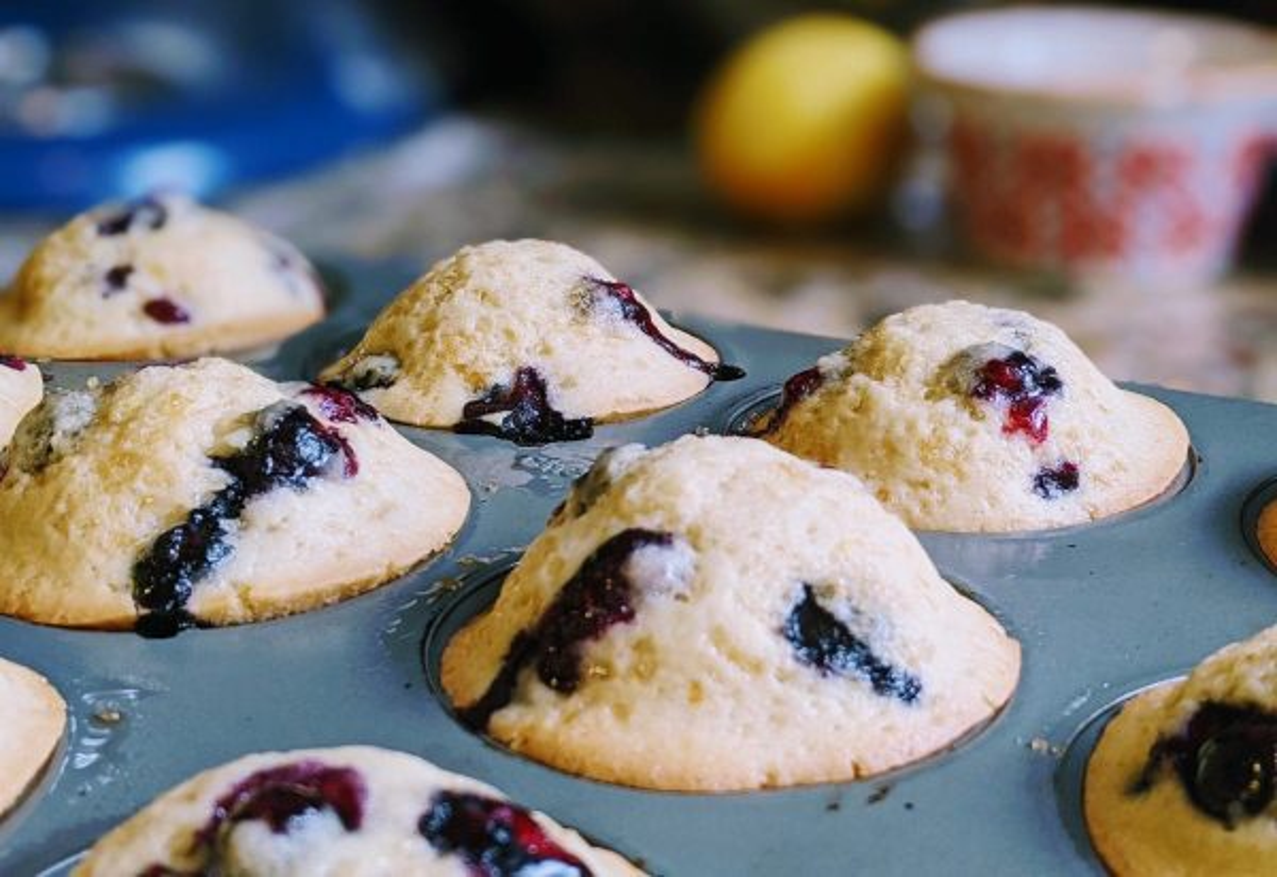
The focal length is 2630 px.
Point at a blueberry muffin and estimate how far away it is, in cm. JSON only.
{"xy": [728, 629], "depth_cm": 33.0}
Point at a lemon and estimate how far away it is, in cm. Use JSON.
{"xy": [805, 118], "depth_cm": 75.7}
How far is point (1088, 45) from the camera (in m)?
0.74
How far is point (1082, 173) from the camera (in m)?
0.69
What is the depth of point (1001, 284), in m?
0.72
